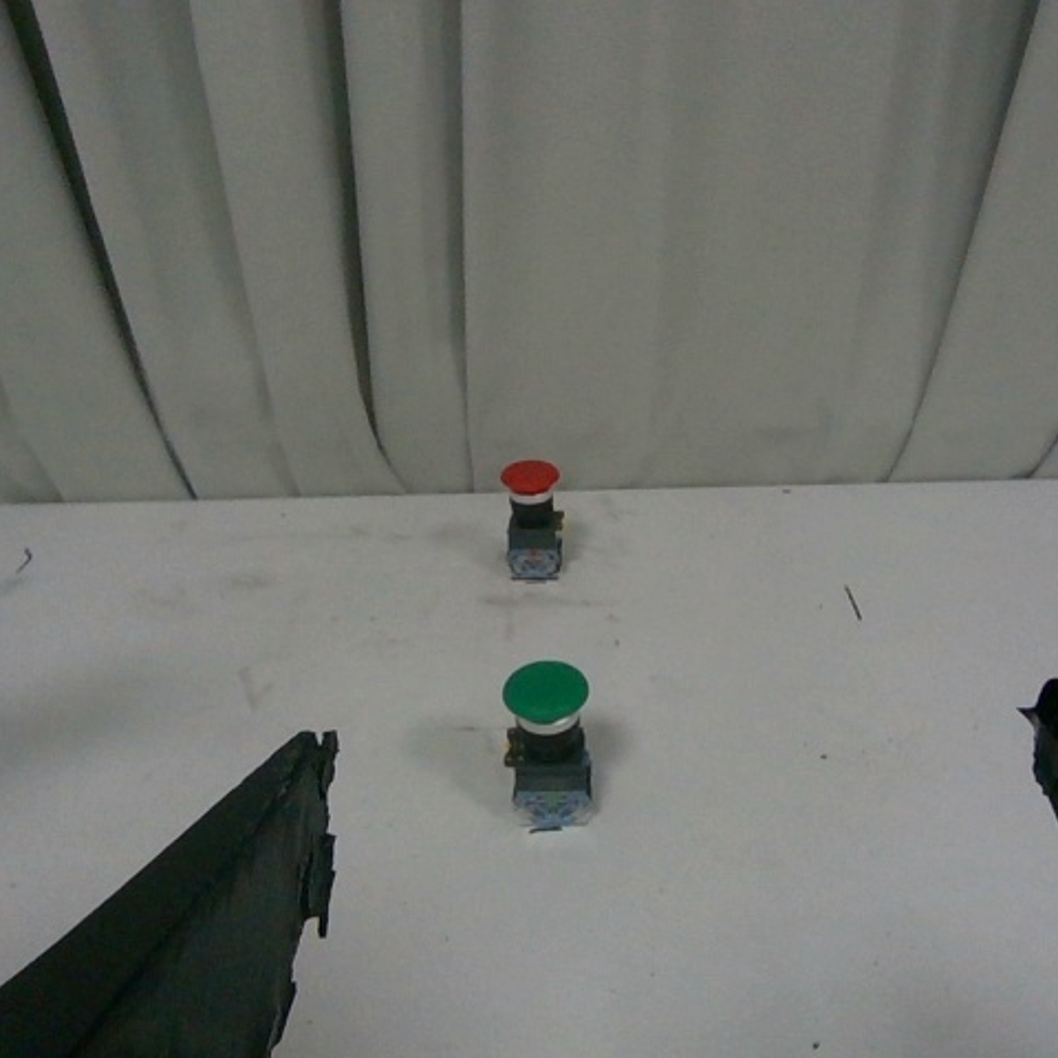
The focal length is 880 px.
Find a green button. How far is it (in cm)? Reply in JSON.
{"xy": [543, 693], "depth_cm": 38.3}
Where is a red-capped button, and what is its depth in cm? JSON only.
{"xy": [532, 474], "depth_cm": 57.0}
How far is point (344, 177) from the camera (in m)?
0.552
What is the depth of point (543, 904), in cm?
38.3
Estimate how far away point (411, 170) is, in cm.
54.1
